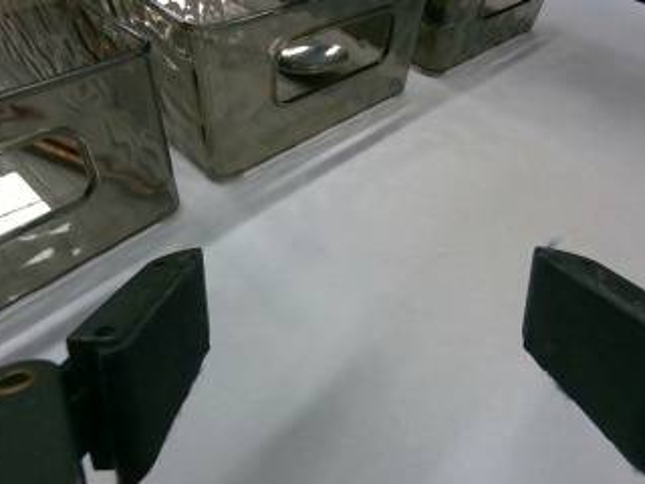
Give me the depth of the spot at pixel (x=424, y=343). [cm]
Around 16.6 centimeters
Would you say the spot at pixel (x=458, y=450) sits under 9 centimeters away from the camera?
No
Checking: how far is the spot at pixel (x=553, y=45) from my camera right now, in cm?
Around 35.9 centimeters
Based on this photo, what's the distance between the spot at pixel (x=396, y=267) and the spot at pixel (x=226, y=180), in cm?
Around 9.5 centimeters
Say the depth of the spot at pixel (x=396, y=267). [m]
Around 0.190 meters
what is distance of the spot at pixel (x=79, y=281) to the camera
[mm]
Around 175 millimeters
